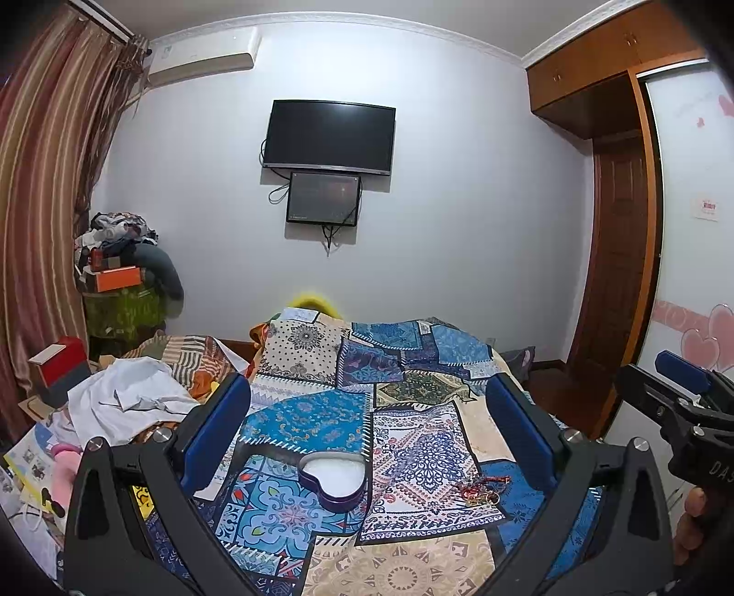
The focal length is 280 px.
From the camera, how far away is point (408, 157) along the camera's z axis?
5.111 feet

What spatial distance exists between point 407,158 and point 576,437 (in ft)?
5.724

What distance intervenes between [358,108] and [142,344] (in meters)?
1.682

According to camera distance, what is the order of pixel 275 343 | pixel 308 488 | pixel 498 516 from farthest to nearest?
1. pixel 275 343
2. pixel 308 488
3. pixel 498 516

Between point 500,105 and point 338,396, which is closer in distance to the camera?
point 338,396

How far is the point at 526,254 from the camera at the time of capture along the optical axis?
1786mm

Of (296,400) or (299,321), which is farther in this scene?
(299,321)

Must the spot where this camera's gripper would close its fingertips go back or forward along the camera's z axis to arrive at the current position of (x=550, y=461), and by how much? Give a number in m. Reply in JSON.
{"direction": "back", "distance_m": 0.071}

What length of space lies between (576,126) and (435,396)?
92.43 inches

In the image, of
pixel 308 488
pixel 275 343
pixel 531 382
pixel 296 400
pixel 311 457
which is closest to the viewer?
pixel 308 488

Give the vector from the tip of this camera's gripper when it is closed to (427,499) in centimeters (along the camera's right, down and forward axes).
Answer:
(7.6, 22.6, 15.6)

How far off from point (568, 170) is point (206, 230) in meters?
2.693

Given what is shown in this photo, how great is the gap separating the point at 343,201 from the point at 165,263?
3.697 ft

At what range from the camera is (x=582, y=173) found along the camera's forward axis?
1.707m

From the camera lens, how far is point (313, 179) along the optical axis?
1455mm

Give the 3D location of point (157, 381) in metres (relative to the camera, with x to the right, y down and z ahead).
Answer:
(-0.708, 0.289, 0.719)

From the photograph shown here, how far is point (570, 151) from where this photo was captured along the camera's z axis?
1.658m

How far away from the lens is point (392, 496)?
293 millimetres

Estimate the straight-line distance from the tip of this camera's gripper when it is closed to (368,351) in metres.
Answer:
0.763

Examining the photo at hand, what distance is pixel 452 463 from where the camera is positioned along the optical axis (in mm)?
345

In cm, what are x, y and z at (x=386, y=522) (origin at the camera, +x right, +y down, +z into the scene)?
(2.1, 25.8, 24.3)

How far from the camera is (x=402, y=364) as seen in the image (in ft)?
2.865

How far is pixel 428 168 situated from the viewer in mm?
1585

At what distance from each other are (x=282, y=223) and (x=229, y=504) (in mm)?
1508

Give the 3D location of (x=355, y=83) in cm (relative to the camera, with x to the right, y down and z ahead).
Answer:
(-8.2, -133.8, 141.0)

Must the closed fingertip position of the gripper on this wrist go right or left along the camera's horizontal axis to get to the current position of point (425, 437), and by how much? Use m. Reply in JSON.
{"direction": "right", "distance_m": 0.097}

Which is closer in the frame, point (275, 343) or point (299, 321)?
point (275, 343)
